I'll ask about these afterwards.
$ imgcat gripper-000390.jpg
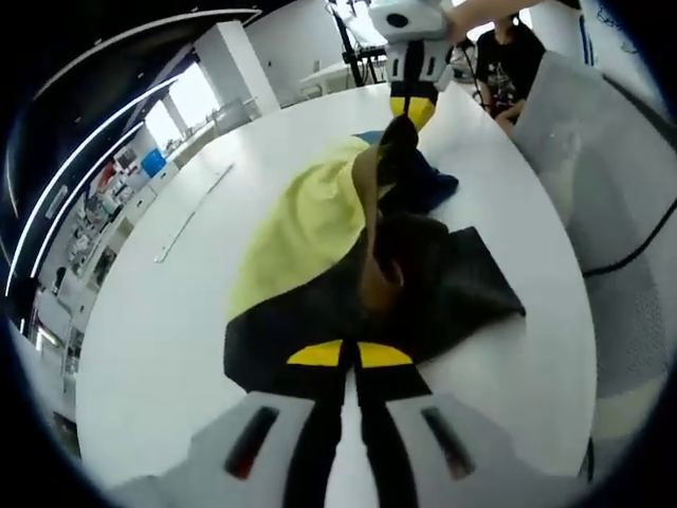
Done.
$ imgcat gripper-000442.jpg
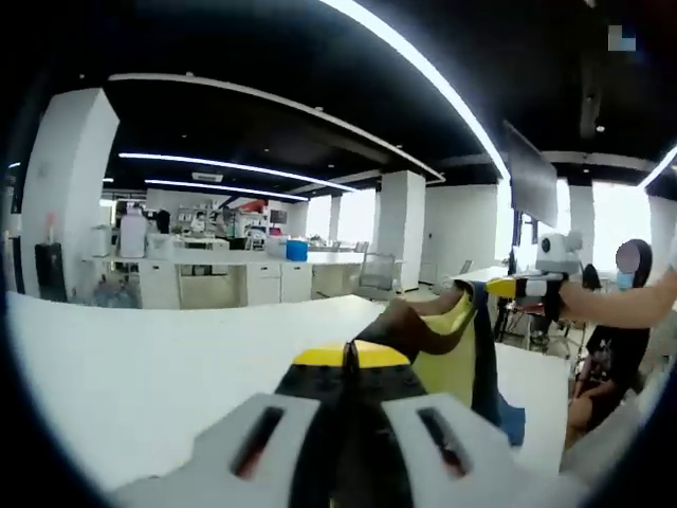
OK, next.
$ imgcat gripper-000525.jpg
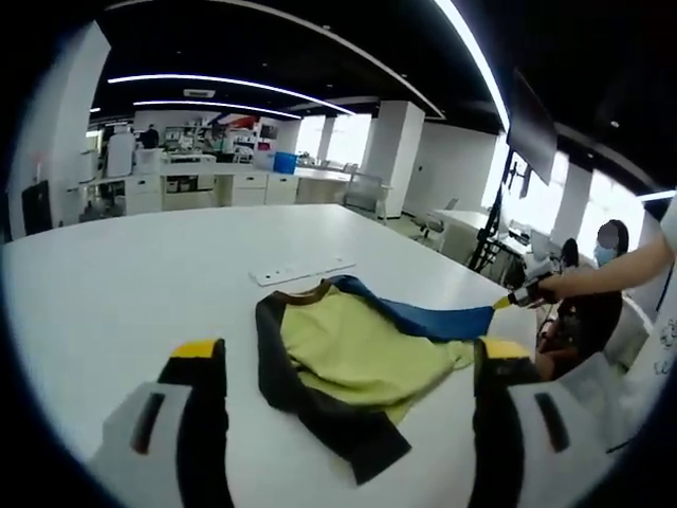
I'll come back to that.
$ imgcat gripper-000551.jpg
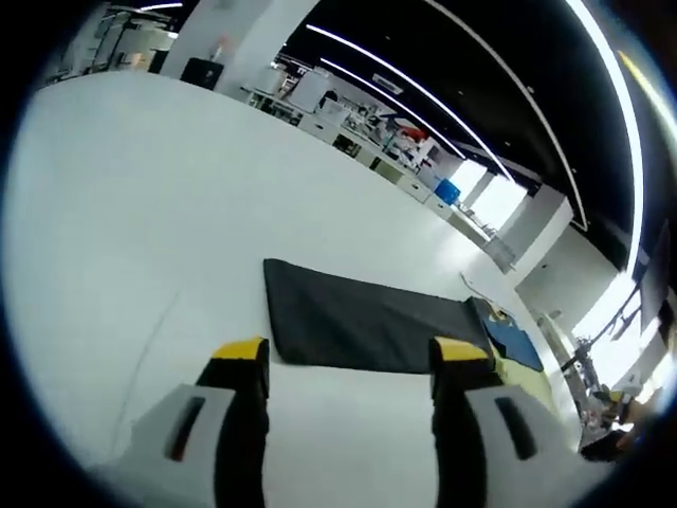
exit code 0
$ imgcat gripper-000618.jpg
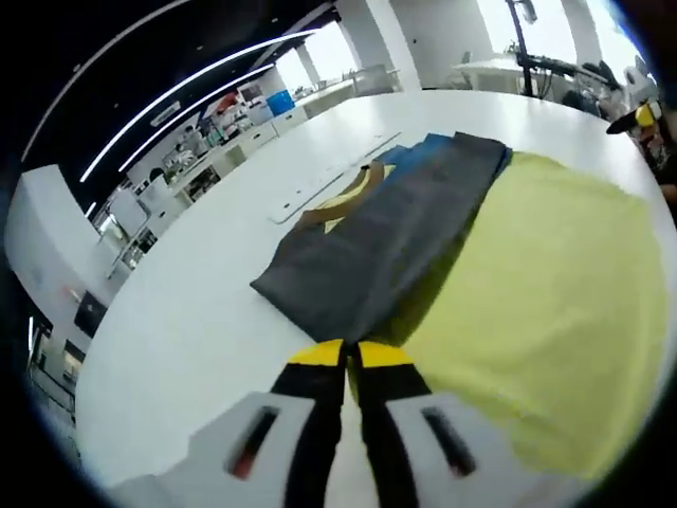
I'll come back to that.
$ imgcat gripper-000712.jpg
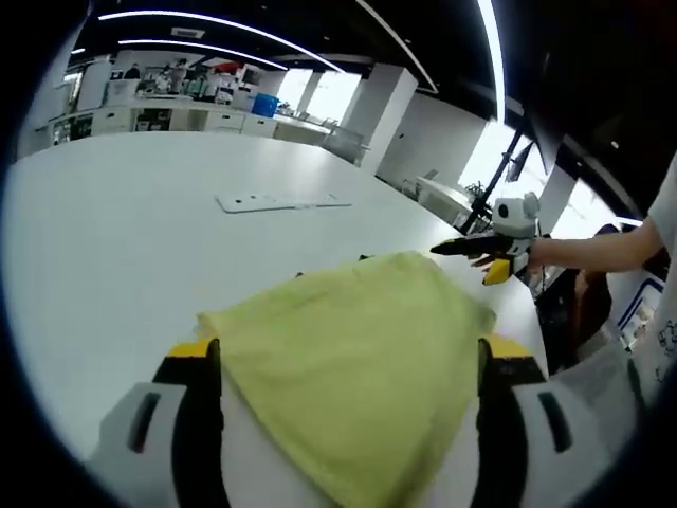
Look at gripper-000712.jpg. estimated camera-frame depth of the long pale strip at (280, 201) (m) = 0.370
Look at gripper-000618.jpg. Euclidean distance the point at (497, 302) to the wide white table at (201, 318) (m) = 0.310
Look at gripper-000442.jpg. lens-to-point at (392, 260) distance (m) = 3.065
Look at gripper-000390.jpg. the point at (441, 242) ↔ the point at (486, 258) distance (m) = 0.039
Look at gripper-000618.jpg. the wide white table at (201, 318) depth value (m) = 0.228
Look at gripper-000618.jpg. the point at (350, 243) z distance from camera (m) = 0.208
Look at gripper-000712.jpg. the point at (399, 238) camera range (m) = 0.451
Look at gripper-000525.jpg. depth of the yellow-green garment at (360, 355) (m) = 0.335
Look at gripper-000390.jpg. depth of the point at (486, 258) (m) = 0.145
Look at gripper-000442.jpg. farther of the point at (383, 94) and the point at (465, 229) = point at (465, 229)
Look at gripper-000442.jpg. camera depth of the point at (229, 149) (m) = 3.708
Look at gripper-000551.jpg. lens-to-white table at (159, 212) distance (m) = 0.138
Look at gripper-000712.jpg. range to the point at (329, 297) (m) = 0.221
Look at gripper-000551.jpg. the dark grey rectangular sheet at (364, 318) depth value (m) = 0.191
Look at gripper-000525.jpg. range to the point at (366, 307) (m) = 0.458
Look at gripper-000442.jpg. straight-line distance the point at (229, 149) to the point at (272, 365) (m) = 4.483
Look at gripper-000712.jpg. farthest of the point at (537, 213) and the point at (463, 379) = point at (537, 213)
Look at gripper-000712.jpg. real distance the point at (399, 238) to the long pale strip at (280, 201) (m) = 0.244
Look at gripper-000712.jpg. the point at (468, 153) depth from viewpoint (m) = 4.022
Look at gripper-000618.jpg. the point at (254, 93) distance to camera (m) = 3.870
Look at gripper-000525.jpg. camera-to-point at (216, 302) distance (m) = 0.366
